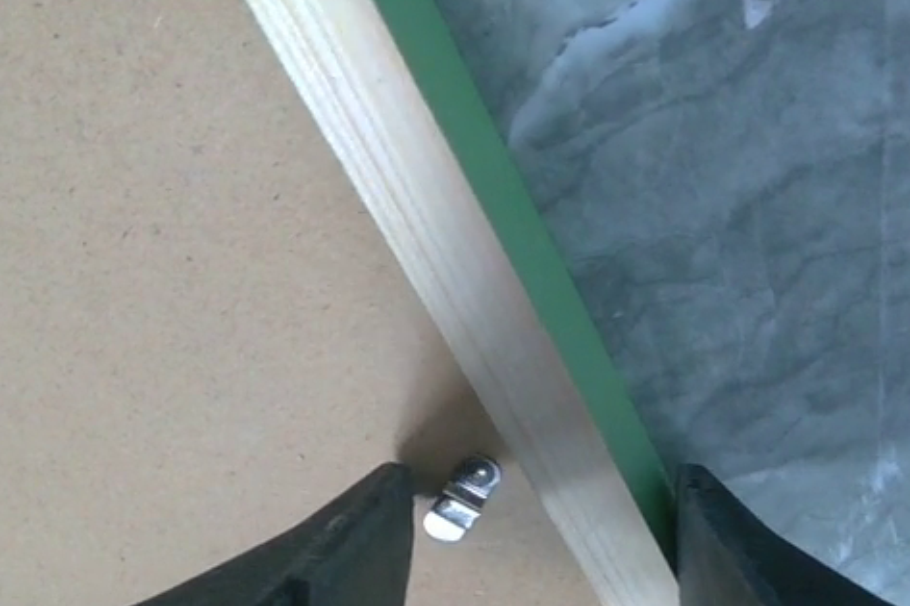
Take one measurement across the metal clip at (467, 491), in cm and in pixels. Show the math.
True span ≈ 1.8 cm
Edge pixels: (438, 539), (488, 459)
Span in pixels = √((488 − 438)² + (539 − 459)²) = 94 px
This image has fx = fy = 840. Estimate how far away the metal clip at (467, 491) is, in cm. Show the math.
Distance = focal length × true span ÷ span in pixels = 840 × 1.8 ÷ 94 = 16.1 cm
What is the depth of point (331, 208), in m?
0.13
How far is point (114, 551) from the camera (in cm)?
17.1
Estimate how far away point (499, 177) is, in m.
0.12
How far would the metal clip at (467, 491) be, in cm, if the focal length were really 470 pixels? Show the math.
Distance = focal length × true span ÷ span in pixels = 470 × 1.8 ÷ 94 = 9.0 cm
